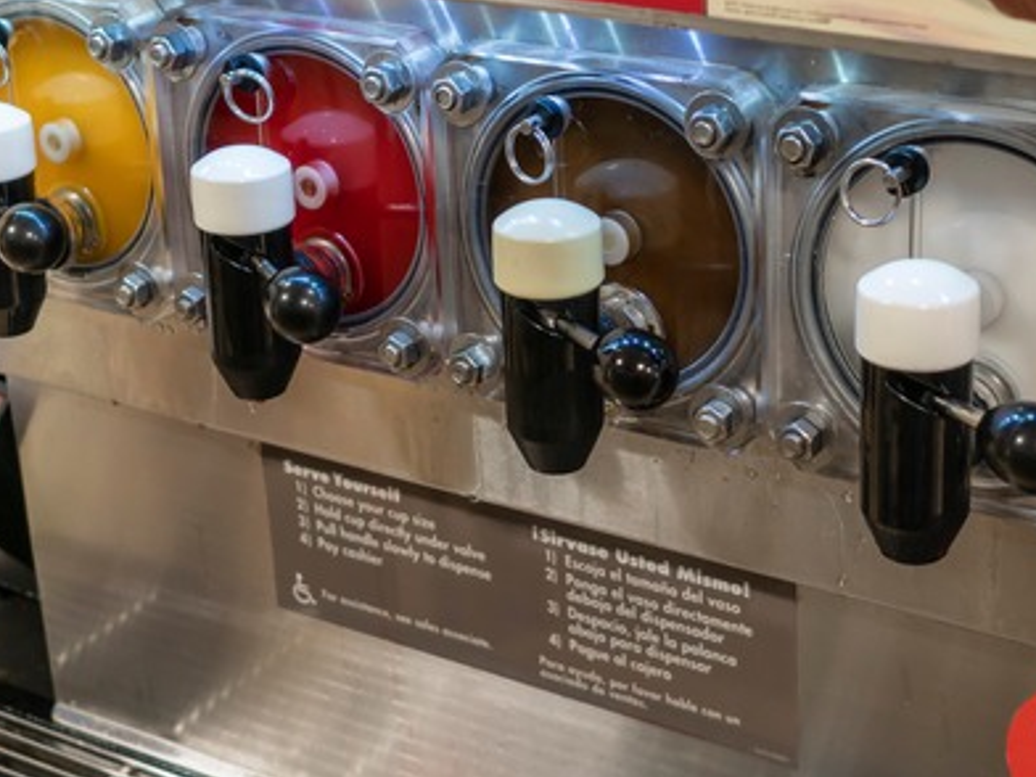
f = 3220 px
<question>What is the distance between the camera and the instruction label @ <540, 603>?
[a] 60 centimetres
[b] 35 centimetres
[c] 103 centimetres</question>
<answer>c</answer>
